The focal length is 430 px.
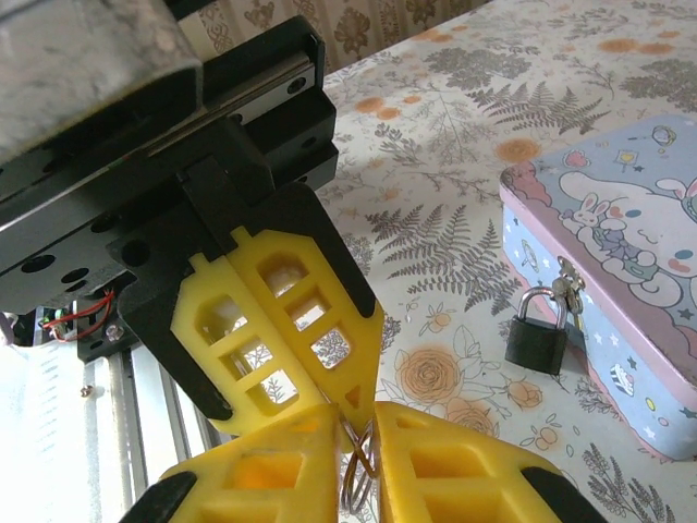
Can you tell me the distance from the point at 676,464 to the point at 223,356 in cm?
23.4

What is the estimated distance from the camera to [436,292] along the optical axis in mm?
317

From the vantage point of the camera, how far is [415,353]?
286 millimetres

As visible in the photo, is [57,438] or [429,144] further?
[429,144]

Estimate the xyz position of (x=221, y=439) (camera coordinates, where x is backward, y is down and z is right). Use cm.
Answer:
(-27.8, 11.7, -8.5)

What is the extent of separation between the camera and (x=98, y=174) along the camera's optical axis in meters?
0.09

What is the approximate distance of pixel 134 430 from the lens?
0.30 metres

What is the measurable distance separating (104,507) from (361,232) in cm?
27.1

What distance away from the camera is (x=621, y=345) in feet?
0.68

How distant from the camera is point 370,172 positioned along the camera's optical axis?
1.454 feet

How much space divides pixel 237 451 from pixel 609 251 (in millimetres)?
212

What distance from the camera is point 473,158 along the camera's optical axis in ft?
1.37

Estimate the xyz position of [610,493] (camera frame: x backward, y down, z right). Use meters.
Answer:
(-0.207, 0.114, 0.128)

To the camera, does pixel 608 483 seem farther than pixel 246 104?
Yes

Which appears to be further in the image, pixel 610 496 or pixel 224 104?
pixel 610 496

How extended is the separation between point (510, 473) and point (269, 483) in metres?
0.04

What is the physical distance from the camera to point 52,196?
0.263ft

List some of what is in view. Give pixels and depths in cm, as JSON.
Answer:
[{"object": "tin", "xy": [610, 219], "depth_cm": 23.0}]
